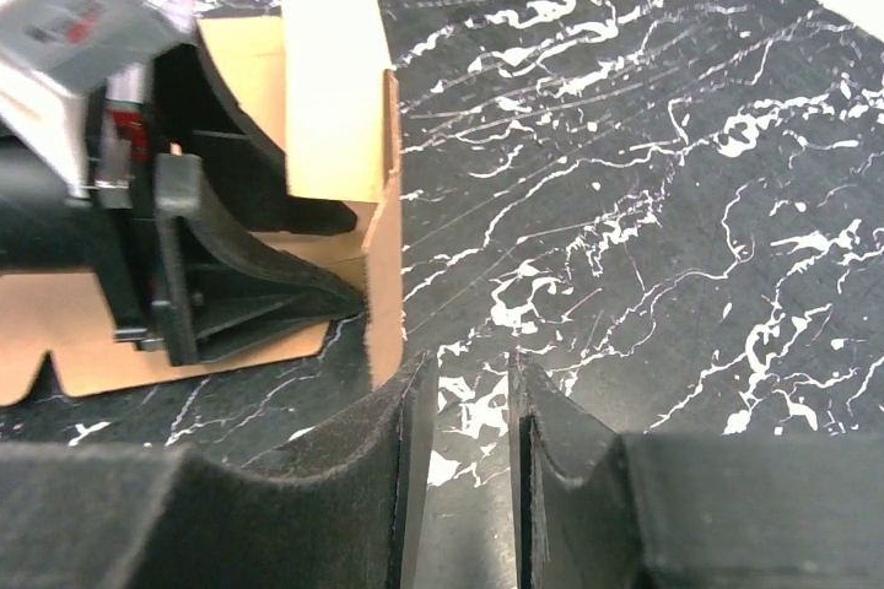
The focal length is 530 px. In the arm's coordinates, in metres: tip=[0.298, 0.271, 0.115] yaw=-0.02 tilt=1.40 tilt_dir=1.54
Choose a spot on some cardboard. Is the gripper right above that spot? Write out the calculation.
Cardboard: pixel (46, 313)
Going straight down, the gripper lands at: (464, 455)
Gap right in the image: about -0.198 m
Gap up in the image: about 0.062 m
Image right, in the arm's axes = (cos(yaw), sin(yaw)) = (cos(-0.02), sin(-0.02)) = (1.000, -0.020)
Image up, in the arm's axes = (-sin(yaw), cos(yaw)) = (0.020, 1.000)
Move = gap right * image right + gap up * image up = -0.198 * (1.000, -0.020) + 0.062 * (0.020, 1.000) = (-0.197, 0.066) m
New position = tip + move = (0.298, 0.271) + (-0.197, 0.066) = (0.101, 0.337) m
Length of the move = sqrt((-0.197)^2 + 0.066^2) = 0.208 m
Lined up (within 0.02 m)? 0.208 >= 0.02, so no
